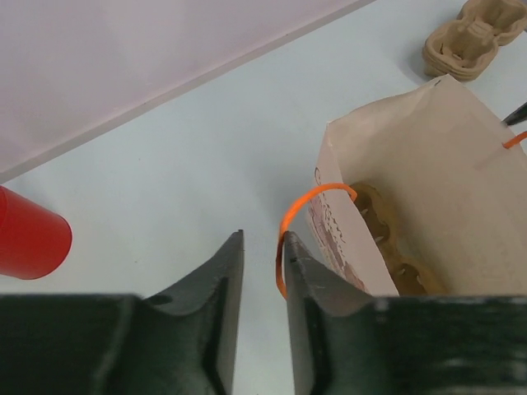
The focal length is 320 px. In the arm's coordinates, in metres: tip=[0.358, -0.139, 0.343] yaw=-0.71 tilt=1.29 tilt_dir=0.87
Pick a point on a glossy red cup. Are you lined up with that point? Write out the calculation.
Glossy red cup: at (35, 234)
Spot straight below the gripper: (273, 306)
Error right in the picture: about -0.307 m
Error up in the picture: about 0.084 m
Picture right, in the arm's axes = (cos(yaw), sin(yaw)) = (cos(-0.71), sin(-0.71)) = (0.758, -0.652)
Picture up, in the arm's axes = (-sin(yaw), cos(yaw)) = (0.652, 0.758)
Move = error right * picture right + error up * picture up = -0.307 * (0.758, -0.652) + 0.084 * (0.652, 0.758) = (-0.178, 0.264) m
New position = tip + move = (0.358, -0.139) + (-0.178, 0.264) = (0.180, 0.125) m
Length of the move = sqrt((-0.178)^2 + 0.264^2) = 0.318 m
Lined up (within 0.02 m)? 0.318 >= 0.02, so no
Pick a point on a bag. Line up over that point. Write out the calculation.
Bag: at (429, 155)
Spot straight below the gripper: (273, 306)
Error right in the picture: about 0.163 m
Error up in the picture: about 0.126 m
Picture right, in the arm's axes = (cos(yaw), sin(yaw)) = (cos(-0.71), sin(-0.71)) = (0.758, -0.652)
Picture up, in the arm's axes = (-sin(yaw), cos(yaw)) = (0.652, 0.758)
Move = error right * picture right + error up * picture up = 0.163 * (0.758, -0.652) + 0.126 * (0.652, 0.758) = (0.206, -0.011) m
New position = tip + move = (0.358, -0.139) + (0.206, -0.011) = (0.564, -0.150) m
Length of the move = sqrt(0.206^2 + (-0.011)^2) = 0.206 m
Already lined up (within 0.02 m)? 0.206 >= 0.02, so no
